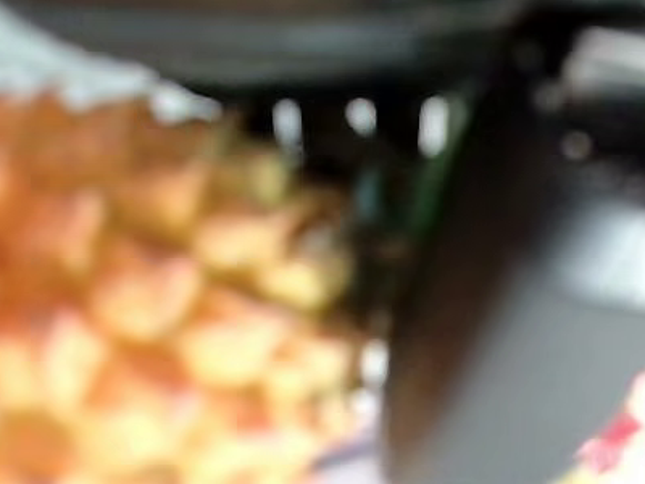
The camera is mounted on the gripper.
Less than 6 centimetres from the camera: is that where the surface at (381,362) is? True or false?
false
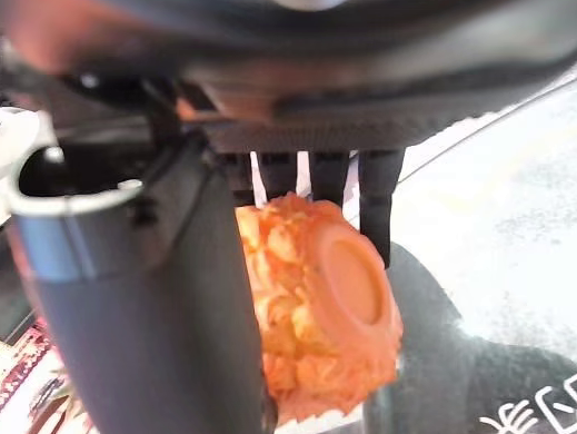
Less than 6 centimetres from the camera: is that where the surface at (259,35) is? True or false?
true
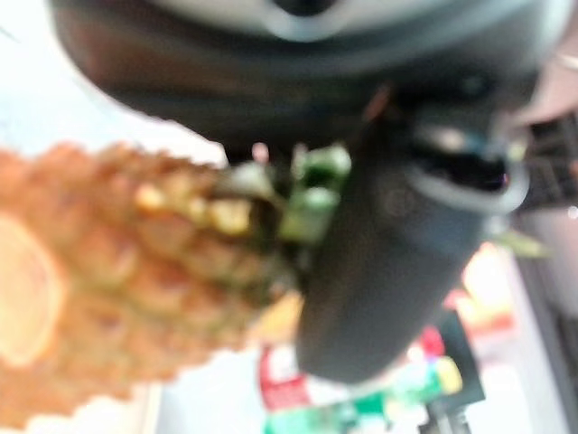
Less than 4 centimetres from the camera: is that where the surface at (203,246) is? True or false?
false
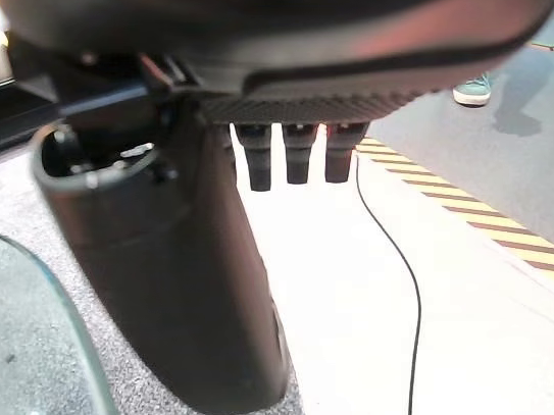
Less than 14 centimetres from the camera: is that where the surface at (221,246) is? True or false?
true
